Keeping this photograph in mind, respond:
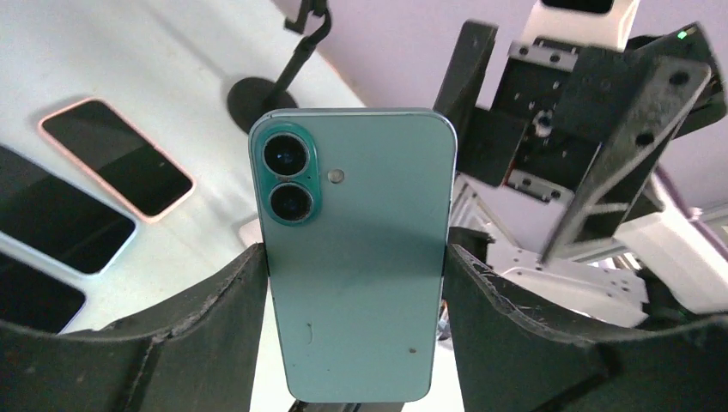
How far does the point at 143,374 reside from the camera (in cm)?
5.5

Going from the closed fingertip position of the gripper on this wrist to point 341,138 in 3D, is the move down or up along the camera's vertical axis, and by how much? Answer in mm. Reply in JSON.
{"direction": "up", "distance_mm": 41}

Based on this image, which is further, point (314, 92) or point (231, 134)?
point (314, 92)

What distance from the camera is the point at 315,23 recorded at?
0.45 meters

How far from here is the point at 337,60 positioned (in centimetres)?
77.4

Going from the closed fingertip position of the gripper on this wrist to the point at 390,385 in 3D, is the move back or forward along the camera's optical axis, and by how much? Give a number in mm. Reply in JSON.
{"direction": "forward", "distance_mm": 27}

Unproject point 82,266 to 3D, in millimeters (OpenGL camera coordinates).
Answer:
(-269, -56, -346)

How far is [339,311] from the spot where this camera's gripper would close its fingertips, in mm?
29

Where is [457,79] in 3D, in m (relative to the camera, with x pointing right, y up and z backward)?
(0.057, 0.081, -0.234)

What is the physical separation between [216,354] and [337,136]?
0.244ft

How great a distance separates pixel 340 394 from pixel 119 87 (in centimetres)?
45.9

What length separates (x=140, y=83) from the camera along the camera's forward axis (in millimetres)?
463

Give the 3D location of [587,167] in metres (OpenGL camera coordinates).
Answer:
(0.138, 0.024, -0.228)

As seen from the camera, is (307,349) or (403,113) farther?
(307,349)

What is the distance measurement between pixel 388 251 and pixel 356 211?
2.1 cm

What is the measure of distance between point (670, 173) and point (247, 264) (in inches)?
28.25

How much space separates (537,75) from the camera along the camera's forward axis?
234mm

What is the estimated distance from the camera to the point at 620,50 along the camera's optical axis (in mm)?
199

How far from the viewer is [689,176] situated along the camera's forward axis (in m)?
0.58

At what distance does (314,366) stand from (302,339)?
1.8 centimetres

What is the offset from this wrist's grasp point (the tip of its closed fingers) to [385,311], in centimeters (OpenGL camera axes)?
(1.0, -2.6, -0.7)

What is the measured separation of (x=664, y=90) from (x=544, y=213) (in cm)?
62.2

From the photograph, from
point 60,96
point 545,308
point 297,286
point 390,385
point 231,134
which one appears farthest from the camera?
point 231,134

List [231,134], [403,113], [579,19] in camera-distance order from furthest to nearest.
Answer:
[231,134] → [579,19] → [403,113]

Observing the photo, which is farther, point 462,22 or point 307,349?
point 462,22

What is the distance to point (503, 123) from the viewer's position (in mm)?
242

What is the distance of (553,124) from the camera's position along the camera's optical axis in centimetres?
22.4
